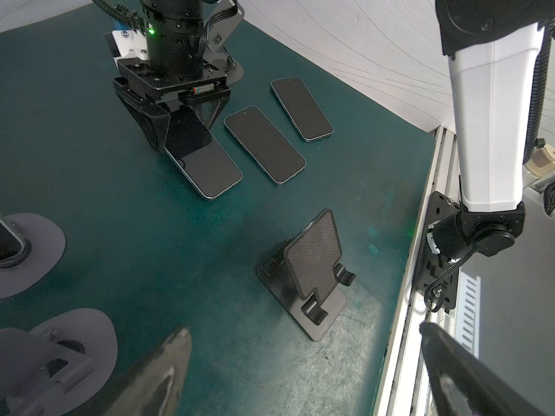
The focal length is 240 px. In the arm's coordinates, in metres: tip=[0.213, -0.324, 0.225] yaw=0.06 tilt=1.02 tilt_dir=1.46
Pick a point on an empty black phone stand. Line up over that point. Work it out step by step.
Empty black phone stand: at (313, 271)
Going straight down, the gripper lands at: (255, 347)
Error right in the image ~ 0.042 m
Error up in the image ~ 0.062 m
Image right, in the arm's axes = (cos(yaw), sin(yaw)) = (cos(0.06), sin(0.06)) = (0.998, 0.060)
Image up, in the arm's axes = (-sin(yaw), cos(yaw)) = (-0.060, 0.998)
Move = error right * image right + error up * image up = 0.042 * (0.998, 0.060) + 0.062 * (-0.060, 0.998) = (0.038, 0.064) m
Target = tip + move = (0.213, -0.324) + (0.038, 0.064) = (0.251, -0.260) m
Length of the move = sqrt(0.038**2 + 0.064**2) = 0.074 m
Lined up before the move (within 0.02 m)? 0.074 >= 0.02, so no
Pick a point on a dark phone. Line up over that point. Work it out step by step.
Dark phone: at (205, 165)
Going straight down, the gripper lands at: (255, 347)
Error right in the image ~ -0.095 m
Error up in the image ~ 0.219 m
Image right, in the arm's axes = (cos(yaw), sin(yaw)) = (cos(0.06), sin(0.06)) = (0.998, 0.060)
Image up, in the arm's axes = (-sin(yaw), cos(yaw)) = (-0.060, 0.998)
Move = error right * image right + error up * image up = -0.095 * (0.998, 0.060) + 0.219 * (-0.060, 0.998) = (-0.108, 0.213) m
Target = tip + move = (0.213, -0.324) + (-0.108, 0.213) = (0.105, -0.111) m
Length of the move = sqrt((-0.108)**2 + 0.213**2) = 0.239 m
Lined up before the move (within 0.02 m)? 0.239 >= 0.02, so no
